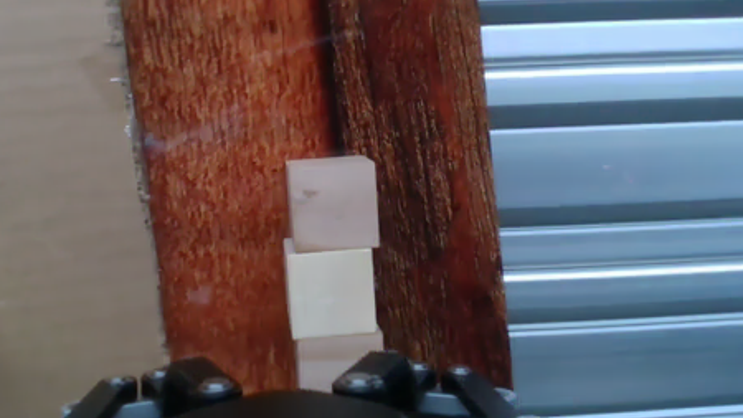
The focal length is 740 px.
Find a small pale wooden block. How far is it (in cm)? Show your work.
Pixel: (334, 215)
Edges: (330, 159), (336, 248)
Size in pixels = sqrt((336 - 330)^2 + (248 - 159)^2) = 89 px
Physical size ≈ 3.1 cm
Distance = focal length * physical size / size in pixels = 740 * 3.1 / 89 = 25.8 cm
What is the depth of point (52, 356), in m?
0.28
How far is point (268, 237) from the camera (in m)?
0.28
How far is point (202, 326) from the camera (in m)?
0.29
